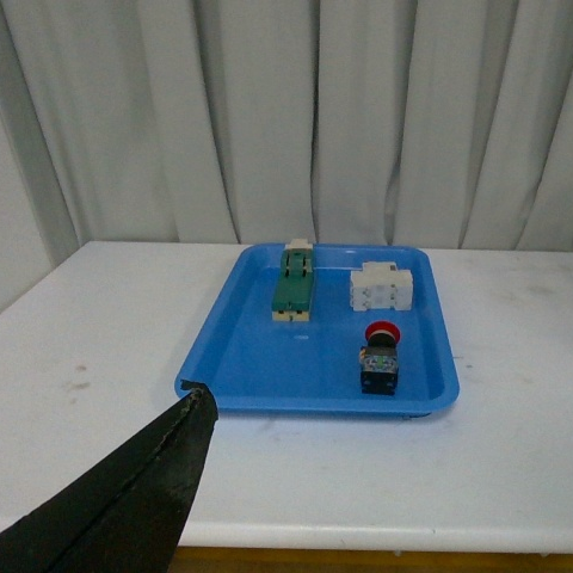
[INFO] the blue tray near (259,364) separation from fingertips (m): 0.425
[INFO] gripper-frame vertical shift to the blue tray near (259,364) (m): 0.250 down
